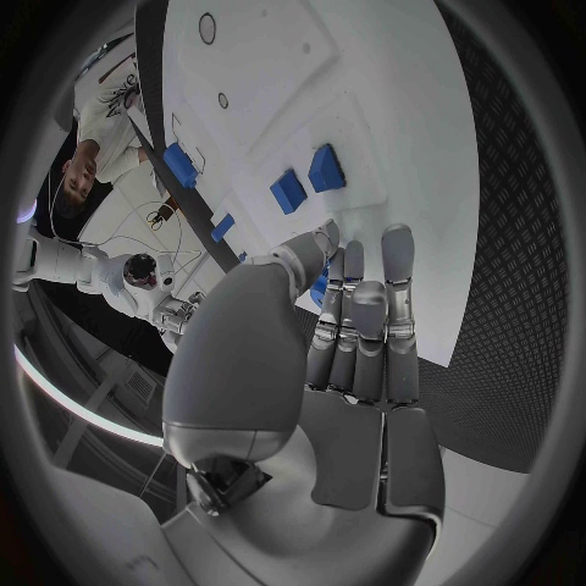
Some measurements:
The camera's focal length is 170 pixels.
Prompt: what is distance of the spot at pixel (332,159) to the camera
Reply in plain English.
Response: It's about 7.8 cm away.

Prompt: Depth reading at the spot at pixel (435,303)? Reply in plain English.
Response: Roughly 10.5 cm.

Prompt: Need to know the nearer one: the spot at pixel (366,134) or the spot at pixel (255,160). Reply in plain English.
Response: The spot at pixel (366,134) is the nearer one.

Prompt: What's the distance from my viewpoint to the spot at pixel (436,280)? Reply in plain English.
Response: Somewhere near 9.2 cm.

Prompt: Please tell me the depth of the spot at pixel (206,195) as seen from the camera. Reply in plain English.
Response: Roughly 26.2 cm.

